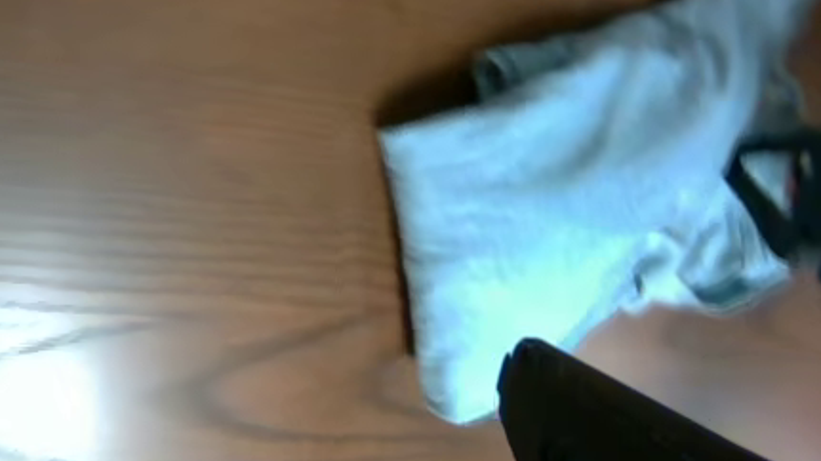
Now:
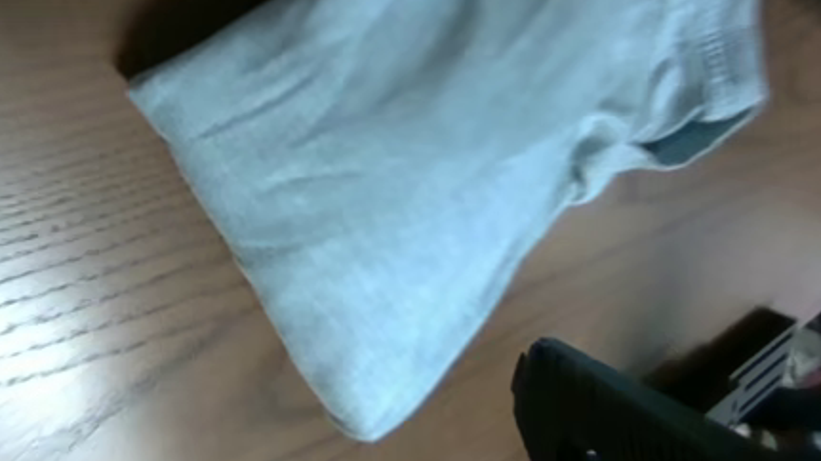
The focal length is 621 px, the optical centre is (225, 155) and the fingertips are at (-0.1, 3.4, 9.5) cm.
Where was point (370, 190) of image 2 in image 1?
[516, 232]
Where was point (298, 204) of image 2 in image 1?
[469, 229]
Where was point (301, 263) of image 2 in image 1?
[460, 268]
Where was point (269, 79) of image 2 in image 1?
[473, 147]
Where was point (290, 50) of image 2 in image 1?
[489, 134]
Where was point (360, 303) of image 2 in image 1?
[489, 310]
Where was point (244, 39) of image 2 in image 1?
[464, 119]
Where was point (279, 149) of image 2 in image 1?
[467, 191]
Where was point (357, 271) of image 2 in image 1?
[494, 284]
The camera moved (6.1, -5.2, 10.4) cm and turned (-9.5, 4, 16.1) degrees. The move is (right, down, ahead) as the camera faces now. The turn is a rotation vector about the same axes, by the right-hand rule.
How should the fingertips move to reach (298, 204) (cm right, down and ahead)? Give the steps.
In image 1: (469, 229)
Lens distortion: small
Without the rotation = (469, 229) rotated by (9.5, -4, -16.1) degrees = (418, 63)
Disparity in y = 63 - 204 = -141 px
Pixels from centre = 63 - 155 = -92 px
Depth = (focal length · move down - pixels from centre · move ahead) / disparity = (621 · (-5.2) - (-92) · 10.4) / (-141) = (-3229.2 - (-956.8)) / (-141) = -2272.4 / (-141) = 16.1 cm
Right of the camera = (x - centre x) · depth / focal length = (298 - 225) · 16.1 / 621 = 1.9 cm
Down from the camera = (y - centre y) · depth / focal length = (204 - 155) · 16.1 / 621 = 1.3 cm
From the fingertips = (right, down, depth) - fingertips = (1.9, 1.3, 16.1) - (-0.1, 3.4, 9.5) = (2.0, -2.1, 6.6) cm
Would closing now pinch that exact spot? no
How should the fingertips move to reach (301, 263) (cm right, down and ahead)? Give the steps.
In image 1: (460, 268)
Lens distortion: small
Without the rotation = (460, 268) rotated by (9.5, -4, -16.1) degrees = (418, 103)
Disparity in y = 103 - 263 = -160 px
Pixels from centre = 103 - 155 = -52 px
Depth = (focal length · move down - pixels from centre · move ahead) / disparity = (621 · (-5.2) - (-52) · 10.4) / (-160) = (-3229.2 - (-540.8)) / (-160) = -2688.4 / (-160) = 16.8 cm
Right of the camera = (x - centre x) · depth / focal length = (301 - 225) · 16.8 / 621 = 2.1 cm
Down from the camera = (y - centre y) · depth / focal length = (263 - 155) · 16.8 / 621 = 2.9 cm
From the fingertips = (right, down, depth) - fingertips = (2.1, 2.9, 16.8) - (-0.1, 3.4, 9.5) = (2.2, -0.5, 7.3) cm
Would closing now pinch that exact spot? no
